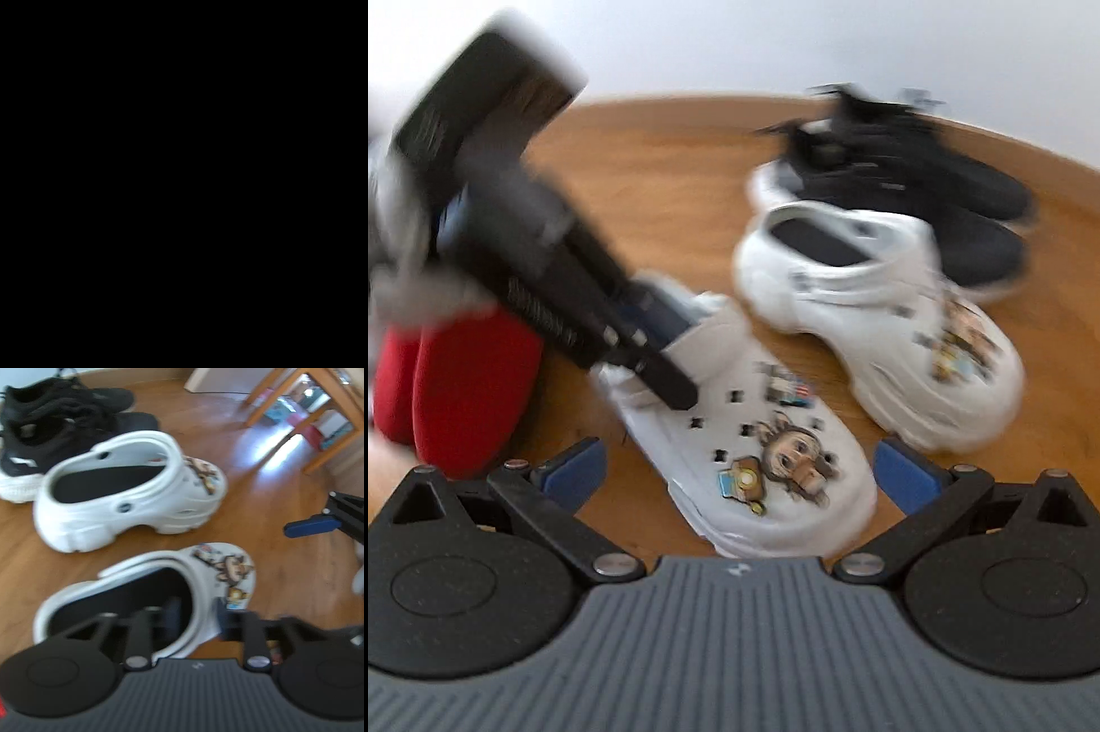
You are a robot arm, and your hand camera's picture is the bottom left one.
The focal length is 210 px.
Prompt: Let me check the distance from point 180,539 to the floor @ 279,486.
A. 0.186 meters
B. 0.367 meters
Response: B

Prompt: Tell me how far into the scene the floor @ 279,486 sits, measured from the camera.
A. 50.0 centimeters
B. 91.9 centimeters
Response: A

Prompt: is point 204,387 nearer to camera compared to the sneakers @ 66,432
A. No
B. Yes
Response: A

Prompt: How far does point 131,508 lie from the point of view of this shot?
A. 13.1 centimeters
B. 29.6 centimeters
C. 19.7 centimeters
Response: C

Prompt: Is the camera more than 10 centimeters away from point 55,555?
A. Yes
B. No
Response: A

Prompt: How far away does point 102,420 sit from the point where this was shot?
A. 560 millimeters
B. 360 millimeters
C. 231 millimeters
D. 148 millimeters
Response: C

